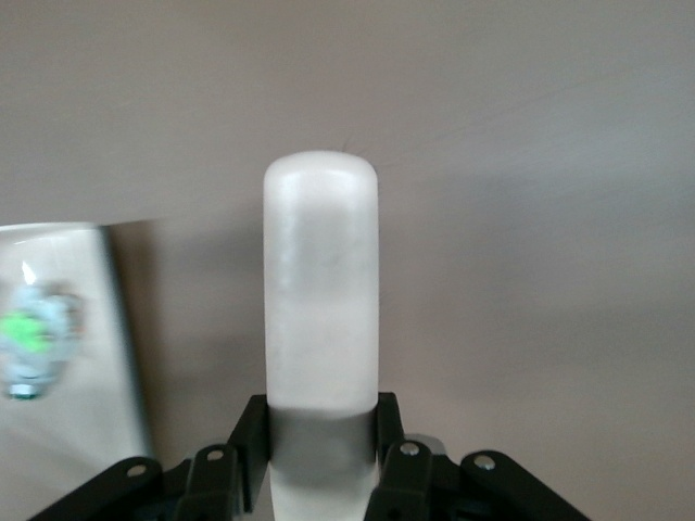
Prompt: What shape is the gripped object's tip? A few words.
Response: Rounded, like a blunt dome

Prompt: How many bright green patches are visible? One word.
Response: One

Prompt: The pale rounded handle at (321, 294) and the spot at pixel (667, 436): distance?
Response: The distance is about 10.9 inches.

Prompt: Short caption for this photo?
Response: Black gripper holding a white rod

